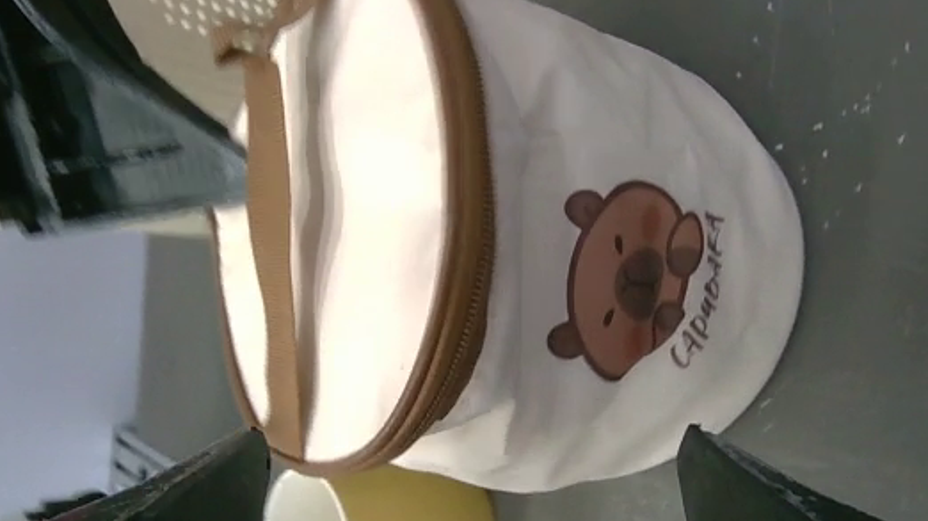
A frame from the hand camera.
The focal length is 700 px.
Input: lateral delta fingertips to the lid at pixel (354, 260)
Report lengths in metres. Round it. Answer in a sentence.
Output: Measured left/right from the fingertips, the lid at pixel (354, 260) sits 0.03 metres to the left.
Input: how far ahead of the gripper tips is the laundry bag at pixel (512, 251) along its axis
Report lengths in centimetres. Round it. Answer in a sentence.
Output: The approach depth from the fingertips to the laundry bag at pixel (512, 251) is about 5 centimetres.
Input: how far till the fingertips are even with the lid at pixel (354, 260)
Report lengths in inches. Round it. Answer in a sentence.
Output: Counting only the direction the gripper points, the lid at pixel (354, 260) is ahead of the jaw tips by 2 inches.
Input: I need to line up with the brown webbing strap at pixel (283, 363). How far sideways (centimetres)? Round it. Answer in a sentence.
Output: The horizontal offset in the image from the tool tip to the brown webbing strap at pixel (283, 363) is 6 centimetres to the left.
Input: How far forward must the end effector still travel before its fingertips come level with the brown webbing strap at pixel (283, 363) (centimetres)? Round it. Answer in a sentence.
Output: The approach depth from the fingertips to the brown webbing strap at pixel (283, 363) is about 5 centimetres.
